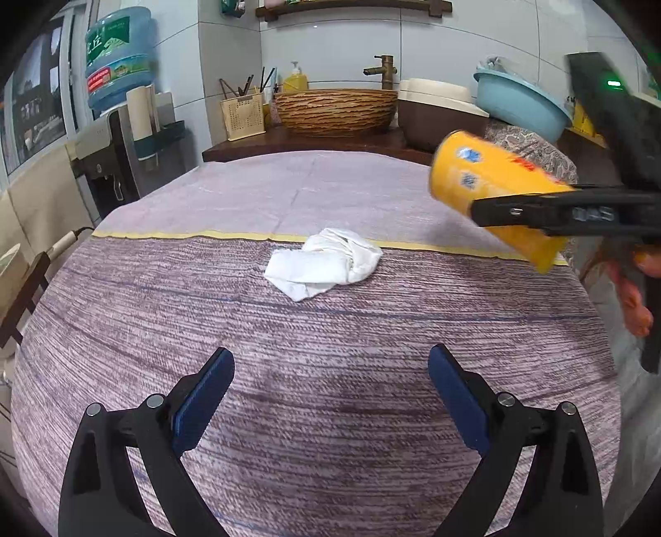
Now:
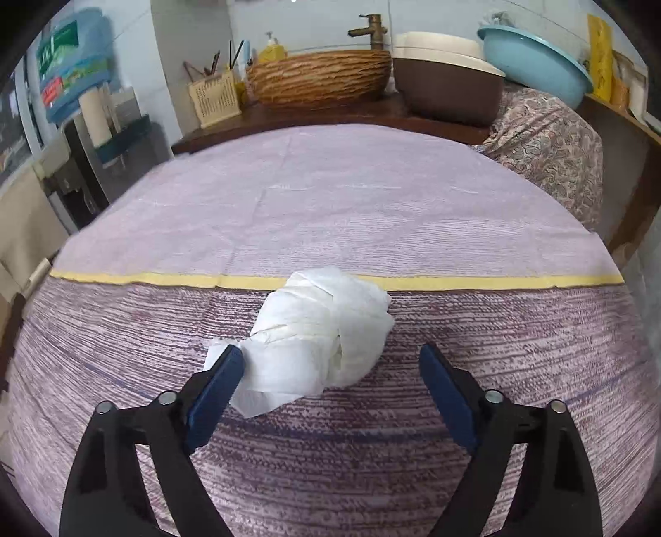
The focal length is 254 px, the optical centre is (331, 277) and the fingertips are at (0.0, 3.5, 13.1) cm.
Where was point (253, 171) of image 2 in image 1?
[285, 177]
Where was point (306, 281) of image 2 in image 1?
[331, 232]
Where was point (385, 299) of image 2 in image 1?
[377, 246]
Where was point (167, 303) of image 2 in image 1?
[228, 247]
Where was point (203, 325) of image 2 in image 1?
[259, 258]
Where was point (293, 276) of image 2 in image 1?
[323, 230]
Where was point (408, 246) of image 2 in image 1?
[393, 226]
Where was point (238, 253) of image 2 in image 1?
[282, 223]
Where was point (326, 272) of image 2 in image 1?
[343, 229]
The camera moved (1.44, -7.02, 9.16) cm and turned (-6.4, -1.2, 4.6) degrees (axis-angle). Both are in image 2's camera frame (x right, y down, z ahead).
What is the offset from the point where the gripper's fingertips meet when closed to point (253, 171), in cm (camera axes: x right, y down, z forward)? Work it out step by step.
Same point in image 1: (285, 177)
Lens distortion: too large to triangulate
Depth by eye ≈ 27.0 cm
Right of the camera ≈ -9.2 cm
Down from the camera ≈ -12.4 cm
From the fingertips = (right, down, depth) - fingertips = (-9.2, -12.4, 27.0) - (0.0, 3.5, 13.1) = (-9.2, -15.9, 13.9) cm
Between the fingers? no
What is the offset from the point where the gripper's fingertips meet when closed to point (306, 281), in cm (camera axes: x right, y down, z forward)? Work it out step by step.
Same point in image 1: (331, 232)
Lens distortion: small
With the camera's turn undone = (331, 232) rotated by (6.4, 1.2, -4.6) degrees = (332, 202)
Shift in y = 202 - 281 = -79 px
Pixels from centre = 202 - 277 = -75 px
Depth = (focal length · move down - pixels from centre · move ahead) / shift = (254 · (-7.02) - (-75) · 9.16) / (-79) = (-1783.08 - (-687)) / (-79) = -1096.08 / (-79) = 13.9 cm
Right of the camera = (x - centre x) · depth / focal length = (306 - 331) · 13.9 / 254 = -1.4 cm
Down from the camera = (y - centre y) · depth / focal length = (281 - 277) · 13.9 / 254 = 0.2 cm
From the fingertips = (right, down, depth) - fingertips = (-1.4, 0.2, 13.9) - (0.0, 3.5, 13.1) = (-1.4, -3.3, 0.8) cm
Between the fingers? no
